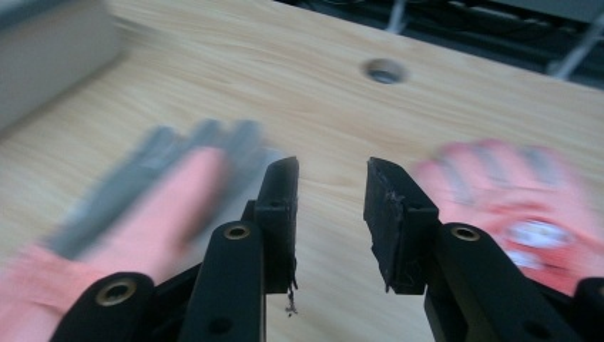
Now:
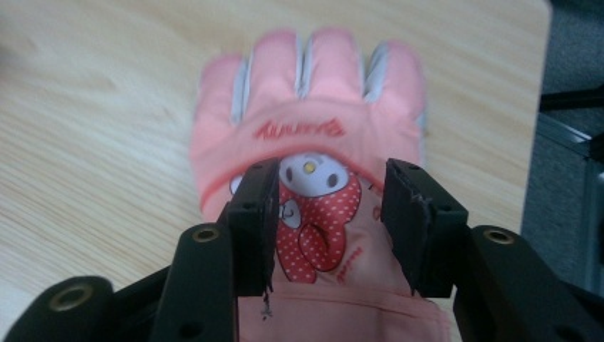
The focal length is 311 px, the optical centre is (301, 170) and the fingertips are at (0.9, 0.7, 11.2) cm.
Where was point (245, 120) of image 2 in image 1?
[473, 202]
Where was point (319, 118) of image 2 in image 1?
[526, 200]
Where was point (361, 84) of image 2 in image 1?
[537, 177]
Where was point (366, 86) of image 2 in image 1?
[541, 178]
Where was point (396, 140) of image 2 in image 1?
[577, 211]
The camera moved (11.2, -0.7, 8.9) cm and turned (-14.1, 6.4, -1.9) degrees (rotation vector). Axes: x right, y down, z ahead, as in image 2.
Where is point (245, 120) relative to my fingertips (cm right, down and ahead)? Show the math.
In image 1: (473, 202)
Lens distortion: small
Without the rotation = (473, 202) rotated by (14.1, -6.4, 1.9) degrees = (431, 130)
Parallax in x = 431 - 245 = 186 px
Pixels from centre = 431 - 301 = 130 px
Depth = (focal length * move right - pixels from centre * move ahead) / parallax = (311 * 11.2 - 130 * 8.9) / 186 = (3483.2 - 1157) / 186 = 2326.2 / 186 = 12.5 cm
Right of the camera = (x - centre x) * depth / focal length = (245 - 301) * 12.5 / 311 = -2.3 cm
Down from the camera = (y - centre y) * depth / focal length = (120 - 170) * 12.5 / 311 = -2.0 cm
Offset = (right, down, depth) - fingertips = (-2.3, -2.0, 12.5) - (0.9, 0.7, 11.2) = (-3.2, -2.7, 1.3) cm
Between the fingers? no
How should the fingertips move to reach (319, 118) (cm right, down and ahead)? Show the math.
In image 1: (526, 200)
Lens distortion: small
Without the rotation = (526, 200) rotated by (14.1, -6.4, 1.9) degrees = (478, 130)
Parallax in x = 478 - 319 = 159 px
Pixels from centre = 478 - 301 = 177 px
Depth = (focal length * move right - pixels from centre * move ahead) / parallax = (311 * 11.2 - 177 * 8.9) / 159 = (3483.2 - 1575.3) / 159 = 1907.9 / 159 = 12.0 cm
Right of the camera = (x - centre x) * depth / focal length = (319 - 301) * 12.0 / 311 = 0.7 cm
Down from the camera = (y - centre y) * depth / focal length = (118 - 170) * 12.0 / 311 = -2.0 cm
Offset = (right, down, depth) - fingertips = (0.7, -2.0, 12.0) - (0.9, 0.7, 11.2) = (-0.2, -2.7, 0.8) cm
Between the fingers? no
